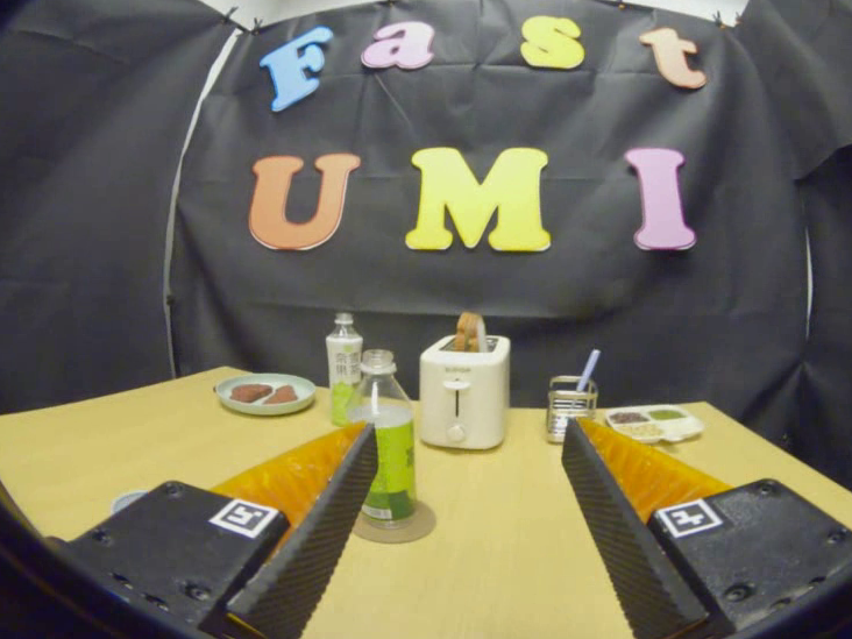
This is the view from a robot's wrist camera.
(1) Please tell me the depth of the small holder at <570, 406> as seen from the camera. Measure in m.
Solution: 0.554 meters.
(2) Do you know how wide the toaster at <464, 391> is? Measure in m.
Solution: 0.131 meters
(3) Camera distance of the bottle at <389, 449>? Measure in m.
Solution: It's 0.283 meters away.
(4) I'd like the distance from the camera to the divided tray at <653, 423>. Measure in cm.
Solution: It's 53.1 centimeters away.
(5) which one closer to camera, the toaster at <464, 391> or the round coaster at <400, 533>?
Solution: The round coaster, I think.
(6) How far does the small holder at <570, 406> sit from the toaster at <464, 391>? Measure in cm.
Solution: My estimate is 17.9 centimeters.
